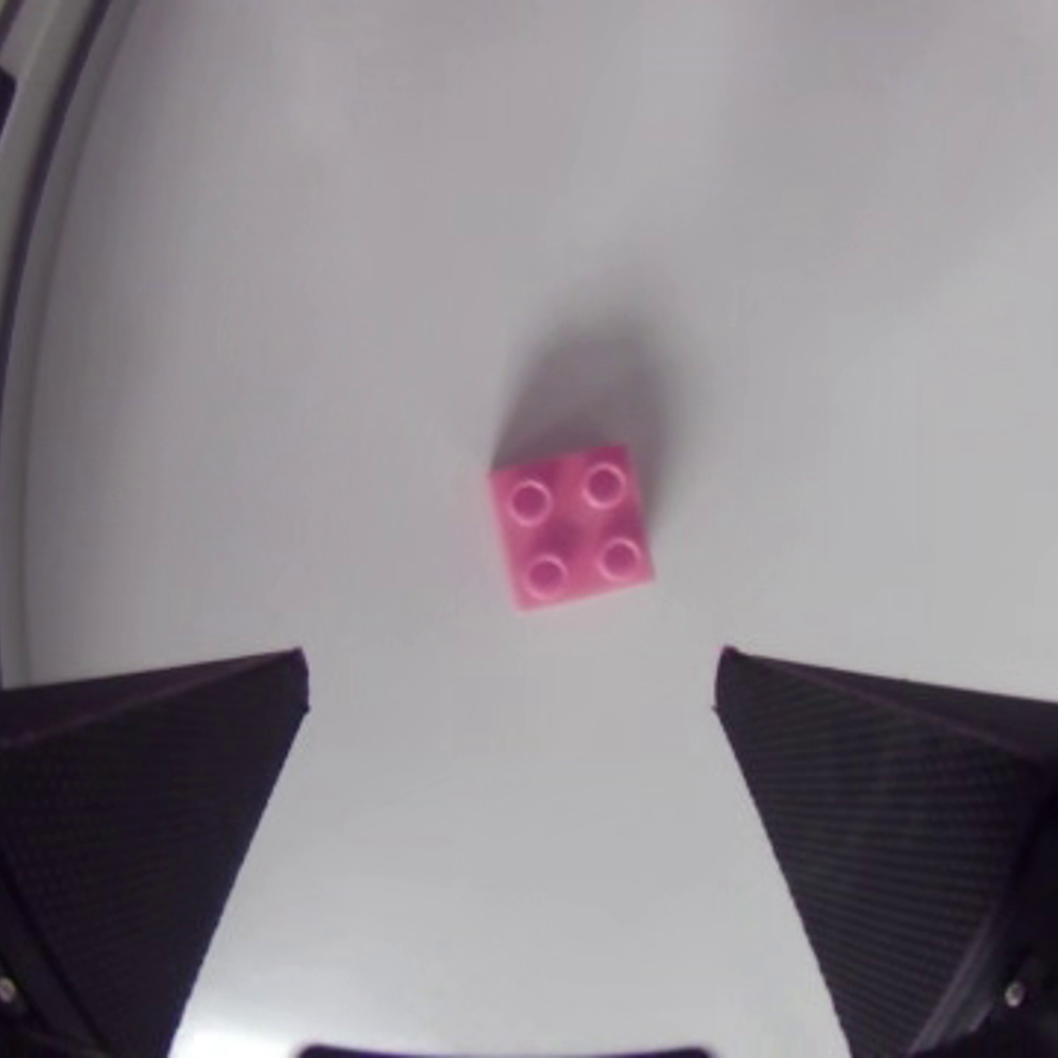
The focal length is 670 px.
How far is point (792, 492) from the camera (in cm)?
16.4
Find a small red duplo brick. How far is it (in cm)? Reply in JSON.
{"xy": [568, 509], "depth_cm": 14.2}
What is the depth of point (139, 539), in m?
0.16
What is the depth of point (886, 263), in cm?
16.1
